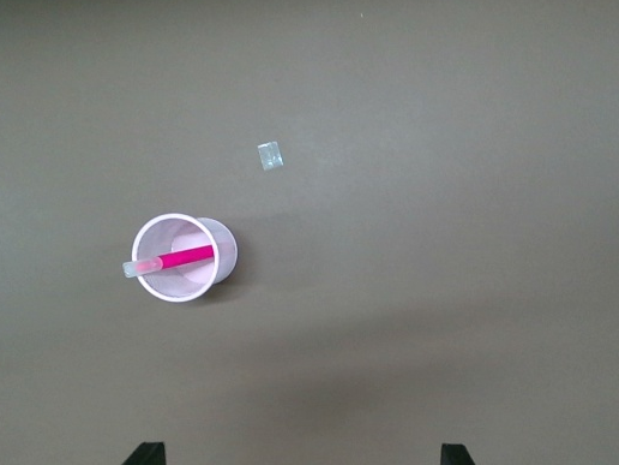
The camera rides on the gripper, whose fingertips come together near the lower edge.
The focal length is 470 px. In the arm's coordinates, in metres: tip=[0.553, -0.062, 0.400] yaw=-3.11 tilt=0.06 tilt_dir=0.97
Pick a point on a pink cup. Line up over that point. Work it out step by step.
Pink cup: at (226, 244)
Going straight down, the gripper lands at: (338, 284)
Offset right in the picture: about -0.122 m
Offset up in the picture: about 0.053 m
Picture right, in the arm's axes = (cos(yaw), sin(yaw)) = (cos(-3.11), sin(-3.11)) = (-1.000, -0.032)
Picture up, in the arm's axes = (-sin(yaw), cos(yaw)) = (0.032, -1.000)
Move = offset right * picture right + offset up * picture up = -0.122 * (-1.000, -0.032) + 0.053 * (0.032, -1.000) = (0.124, -0.049) m
Goal = tip + move = (0.553, -0.062) + (0.124, -0.049) = (0.677, -0.111) m
Distance to move = sqrt(0.124^2 + (-0.049)^2) = 0.133 m
Lined up before moving (within 0.02 m)? 0.133 >= 0.02, so no
